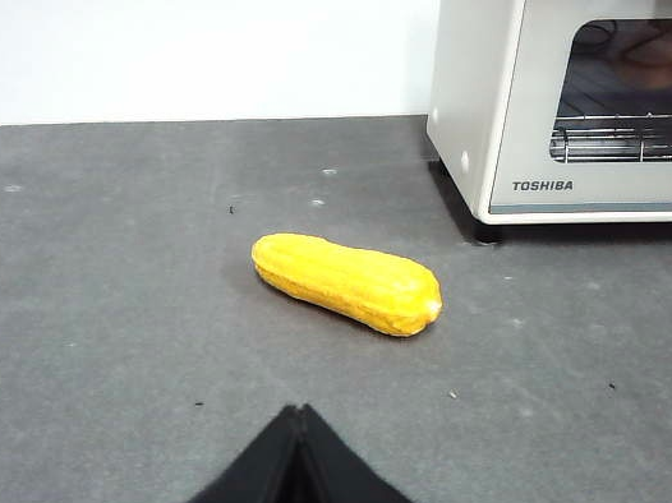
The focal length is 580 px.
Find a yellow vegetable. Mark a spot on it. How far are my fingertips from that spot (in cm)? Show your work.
Where the fingertips would meet: pixel (301, 446), depth ≈ 12.3 cm
Yellow vegetable: pixel (385, 290), depth ≈ 32.8 cm
Forward = object depth − fingertip depth = 32.8 − 12.3 = 20.5 cm
Right of the fingertips ≈ 4.9 cm
Down from the fingertips ≈ -3.9 cm
Straight-line distance = √(forward² + right² + down²) = √(20.5² + 4.9² + (-3.9)²) = 21.4 cm
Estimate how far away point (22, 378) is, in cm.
32.4
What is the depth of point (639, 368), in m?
0.320
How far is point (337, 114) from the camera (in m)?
0.740
